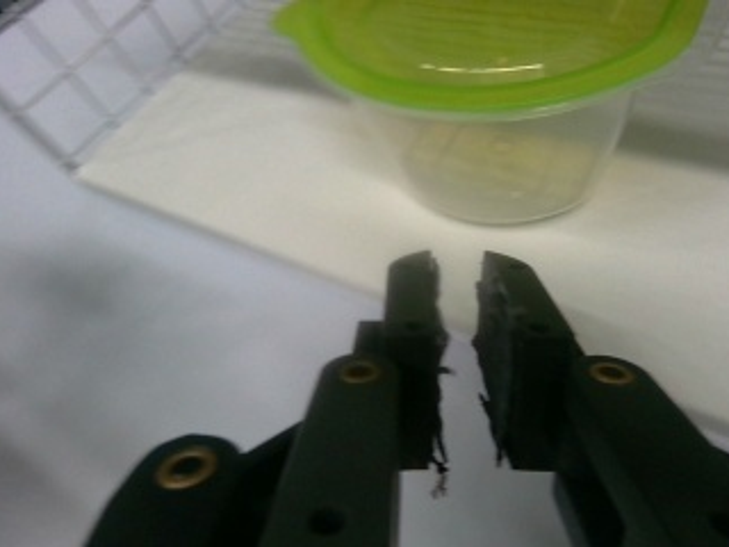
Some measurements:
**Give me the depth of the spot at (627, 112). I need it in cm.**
About 16.8 centimeters.

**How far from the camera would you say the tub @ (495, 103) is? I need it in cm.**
About 10.2 centimeters.

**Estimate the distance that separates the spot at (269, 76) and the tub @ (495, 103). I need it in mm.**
About 162 millimeters.

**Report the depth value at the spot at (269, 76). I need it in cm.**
About 23.6 centimeters.

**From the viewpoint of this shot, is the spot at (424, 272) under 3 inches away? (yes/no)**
No.

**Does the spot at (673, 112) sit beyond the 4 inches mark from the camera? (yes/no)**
Yes.

